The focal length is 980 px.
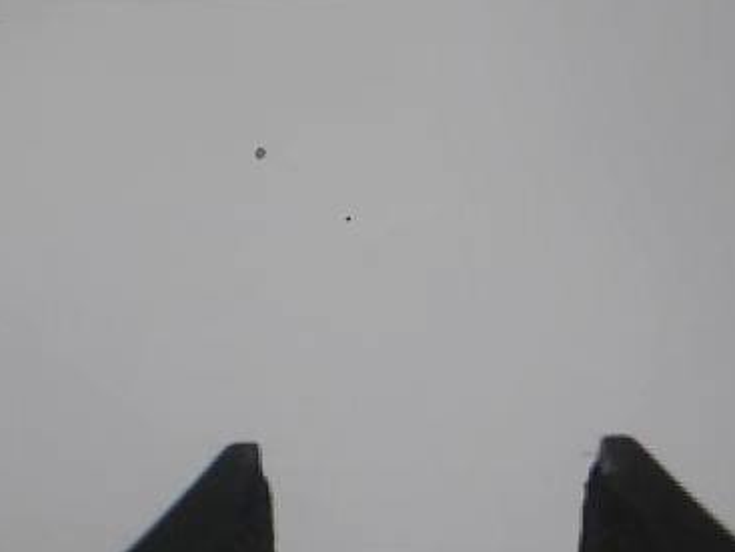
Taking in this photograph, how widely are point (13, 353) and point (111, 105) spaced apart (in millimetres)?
138

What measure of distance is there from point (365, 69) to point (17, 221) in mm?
173

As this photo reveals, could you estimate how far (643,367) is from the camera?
36.4cm

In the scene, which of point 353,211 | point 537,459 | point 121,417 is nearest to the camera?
point 537,459

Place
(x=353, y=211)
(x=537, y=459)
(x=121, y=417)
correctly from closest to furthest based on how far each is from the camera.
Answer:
(x=537, y=459) → (x=121, y=417) → (x=353, y=211)

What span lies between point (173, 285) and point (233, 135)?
0.09 metres

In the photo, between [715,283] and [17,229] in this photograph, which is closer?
[715,283]

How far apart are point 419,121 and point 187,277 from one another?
0.13 m

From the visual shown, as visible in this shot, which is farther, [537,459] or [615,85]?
[615,85]

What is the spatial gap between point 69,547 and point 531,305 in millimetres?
189

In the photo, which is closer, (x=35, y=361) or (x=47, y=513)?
(x=47, y=513)

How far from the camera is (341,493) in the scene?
1.143 ft

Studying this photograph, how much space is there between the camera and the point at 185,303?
1.324 feet

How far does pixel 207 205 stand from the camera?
1.422 ft

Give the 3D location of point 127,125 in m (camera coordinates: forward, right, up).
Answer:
(0.467, -0.112, 0.071)

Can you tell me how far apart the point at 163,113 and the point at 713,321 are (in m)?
0.27

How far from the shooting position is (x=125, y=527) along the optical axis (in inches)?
13.76

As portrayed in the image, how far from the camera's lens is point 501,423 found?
358 mm

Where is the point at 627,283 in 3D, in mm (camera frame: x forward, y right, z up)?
(387, 104, -3)

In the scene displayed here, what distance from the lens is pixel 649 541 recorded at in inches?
3.53

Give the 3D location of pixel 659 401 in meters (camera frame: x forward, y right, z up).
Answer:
(0.356, 0.107, -0.046)

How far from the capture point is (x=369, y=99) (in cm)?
46.3

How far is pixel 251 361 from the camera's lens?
0.38 metres
